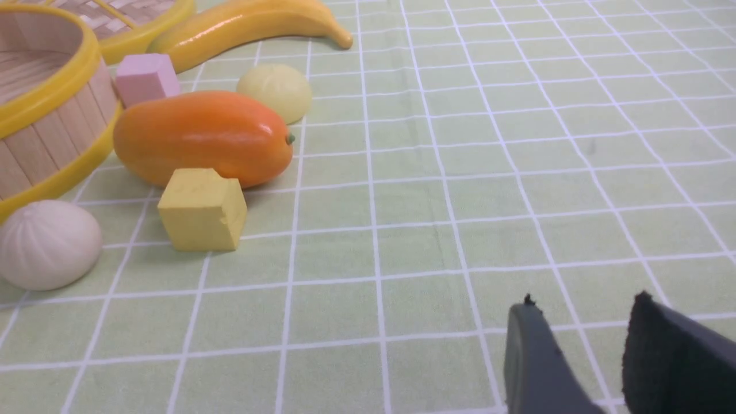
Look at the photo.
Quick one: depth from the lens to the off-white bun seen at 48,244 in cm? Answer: 27.3 centimetres.
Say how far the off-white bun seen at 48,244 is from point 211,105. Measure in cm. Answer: 11.4 centimetres.
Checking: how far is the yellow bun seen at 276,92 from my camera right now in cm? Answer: 37.8 centimetres.
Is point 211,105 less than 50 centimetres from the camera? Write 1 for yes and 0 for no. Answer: 1
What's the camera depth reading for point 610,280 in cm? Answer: 27.5 centimetres.
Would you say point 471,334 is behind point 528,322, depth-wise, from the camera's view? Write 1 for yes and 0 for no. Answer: 1
